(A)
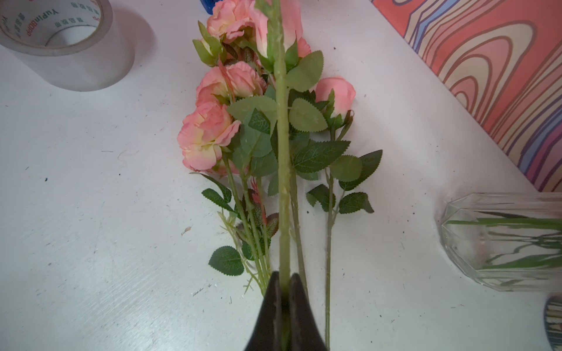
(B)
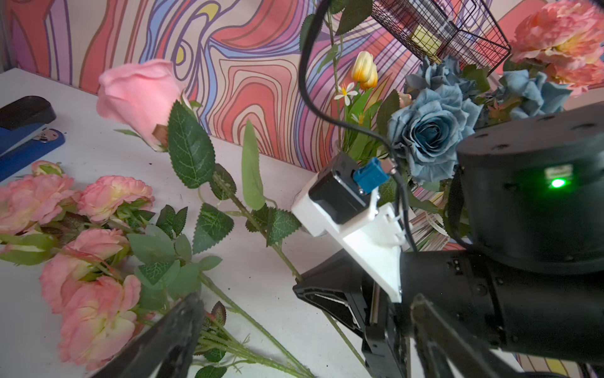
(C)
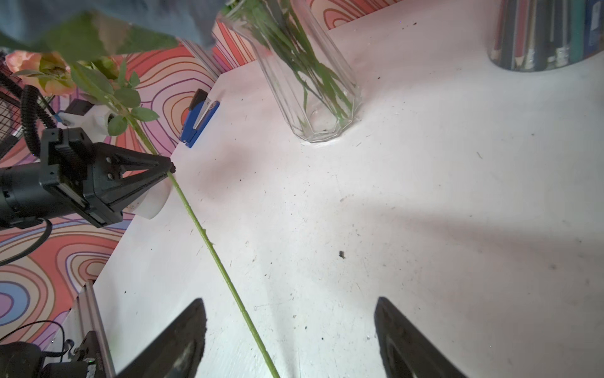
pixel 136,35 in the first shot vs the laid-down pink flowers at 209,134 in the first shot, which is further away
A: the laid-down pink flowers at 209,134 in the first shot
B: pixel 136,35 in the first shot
B: pixel 136,35 in the first shot

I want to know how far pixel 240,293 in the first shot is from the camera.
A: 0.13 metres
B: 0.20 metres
B: 0.20 metres

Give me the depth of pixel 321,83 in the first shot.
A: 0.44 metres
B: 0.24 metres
B: 0.24 metres

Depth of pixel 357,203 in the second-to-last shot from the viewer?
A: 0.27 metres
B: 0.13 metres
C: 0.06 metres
B: 0.13 metres

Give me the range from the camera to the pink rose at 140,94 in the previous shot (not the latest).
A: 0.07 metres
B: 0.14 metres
B: 0.14 metres

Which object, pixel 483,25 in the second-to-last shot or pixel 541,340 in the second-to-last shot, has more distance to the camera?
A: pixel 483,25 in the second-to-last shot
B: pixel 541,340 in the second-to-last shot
A: pixel 483,25 in the second-to-last shot

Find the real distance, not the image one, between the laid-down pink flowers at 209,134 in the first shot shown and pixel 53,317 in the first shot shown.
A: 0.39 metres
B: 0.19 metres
B: 0.19 metres

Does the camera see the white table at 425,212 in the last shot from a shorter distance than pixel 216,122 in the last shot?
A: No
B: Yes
B: Yes

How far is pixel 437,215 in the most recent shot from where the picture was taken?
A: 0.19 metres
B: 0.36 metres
A: 0.19 metres

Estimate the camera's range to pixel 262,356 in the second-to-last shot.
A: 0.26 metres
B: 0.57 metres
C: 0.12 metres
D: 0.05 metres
A: 0.26 metres

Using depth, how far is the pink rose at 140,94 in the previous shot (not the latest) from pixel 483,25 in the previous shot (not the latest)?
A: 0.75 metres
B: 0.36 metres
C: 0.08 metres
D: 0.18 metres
A: 0.75 metres

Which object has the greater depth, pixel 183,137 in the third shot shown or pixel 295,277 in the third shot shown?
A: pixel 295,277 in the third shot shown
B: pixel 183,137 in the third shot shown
B: pixel 183,137 in the third shot shown

